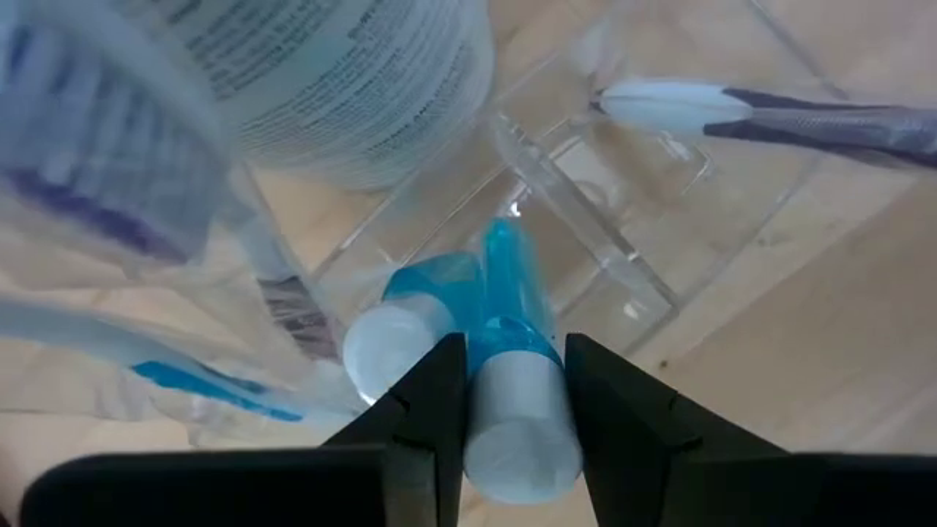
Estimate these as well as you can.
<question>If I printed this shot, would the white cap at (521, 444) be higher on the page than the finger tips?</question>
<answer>No.</answer>
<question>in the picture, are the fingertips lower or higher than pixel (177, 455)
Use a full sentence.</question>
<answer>The fingertips are higher in the picture.</answer>
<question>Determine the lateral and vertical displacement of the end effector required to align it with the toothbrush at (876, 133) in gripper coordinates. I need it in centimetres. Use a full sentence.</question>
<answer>To line the gripper up with the toothbrush at (876, 133) in its own frame, it should move 13.3cm right and 4.3cm up.</answer>
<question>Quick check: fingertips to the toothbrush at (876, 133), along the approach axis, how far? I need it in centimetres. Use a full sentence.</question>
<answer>The gripper's remaining advance to be level with the toothbrush at (876, 133) is 7.7cm.</answer>
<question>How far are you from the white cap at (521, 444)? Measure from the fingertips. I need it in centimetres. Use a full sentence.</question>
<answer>The separation between the fingertips and the white cap at (521, 444) measures 3.2cm.</answer>
